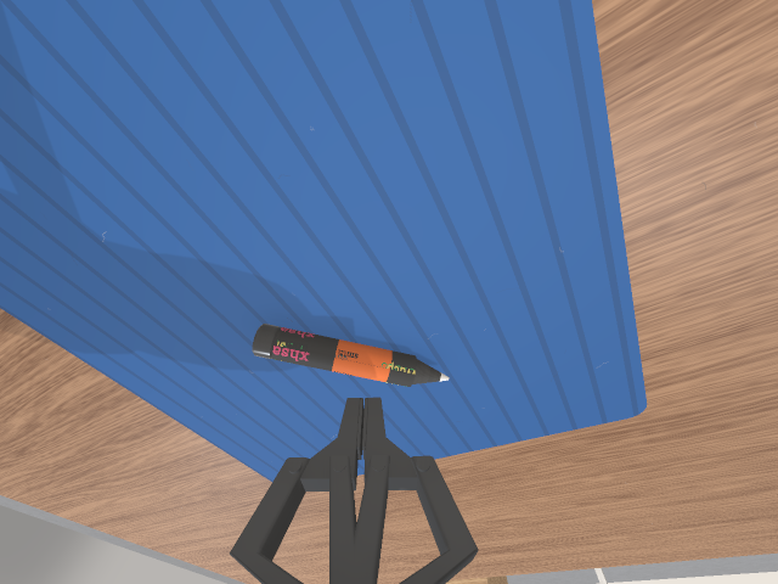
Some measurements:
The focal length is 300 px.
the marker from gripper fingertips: 2.2 cm.
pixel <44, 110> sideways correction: 9.6 cm left.
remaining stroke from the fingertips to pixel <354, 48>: 3.0 cm.
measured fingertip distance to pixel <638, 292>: 12.0 cm.
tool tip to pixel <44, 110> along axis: 3.6 cm.
